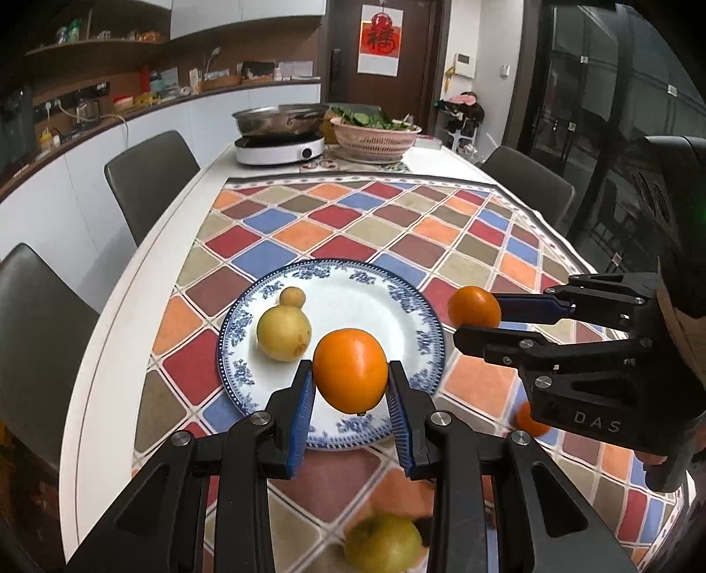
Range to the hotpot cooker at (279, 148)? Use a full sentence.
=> The depth of the hotpot cooker at (279, 148) is 55.6 cm.
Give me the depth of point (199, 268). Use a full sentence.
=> The depth at point (199, 268) is 32.6 cm.
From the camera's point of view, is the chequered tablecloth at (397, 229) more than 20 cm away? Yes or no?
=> Yes
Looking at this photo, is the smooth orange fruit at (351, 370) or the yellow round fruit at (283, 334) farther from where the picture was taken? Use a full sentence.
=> Measured from the camera, the farther of the smooth orange fruit at (351, 370) and the yellow round fruit at (283, 334) is the yellow round fruit.
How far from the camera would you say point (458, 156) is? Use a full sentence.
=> The distance between the lens and point (458, 156) is 85.4 cm.
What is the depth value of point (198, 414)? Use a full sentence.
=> Point (198, 414) has a depth from the camera of 19.4 cm.
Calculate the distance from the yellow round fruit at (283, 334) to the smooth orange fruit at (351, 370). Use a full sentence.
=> The yellow round fruit at (283, 334) and the smooth orange fruit at (351, 370) are 12.0 cm apart.
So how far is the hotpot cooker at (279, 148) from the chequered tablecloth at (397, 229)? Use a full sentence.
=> A straight line from the hotpot cooker at (279, 148) to the chequered tablecloth at (397, 229) would be 37.5 cm long.
